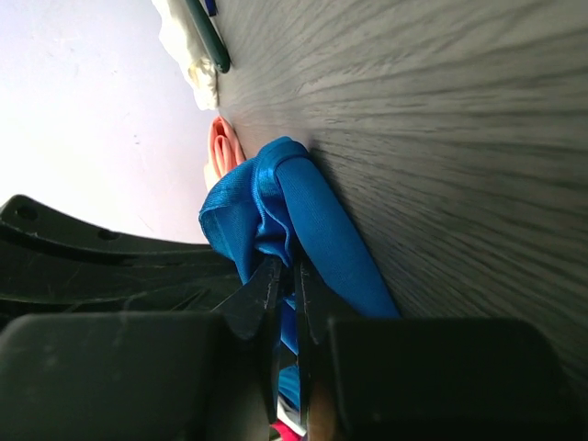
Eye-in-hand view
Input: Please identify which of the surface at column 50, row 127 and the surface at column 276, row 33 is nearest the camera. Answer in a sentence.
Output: Of the two, the surface at column 50, row 127 and the surface at column 276, row 33, the one nearest the camera is the surface at column 276, row 33.
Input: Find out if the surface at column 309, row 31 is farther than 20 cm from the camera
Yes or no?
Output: No
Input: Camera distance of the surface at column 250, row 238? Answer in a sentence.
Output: Relative to the camera, the surface at column 250, row 238 sits at a depth of 13.1 cm.
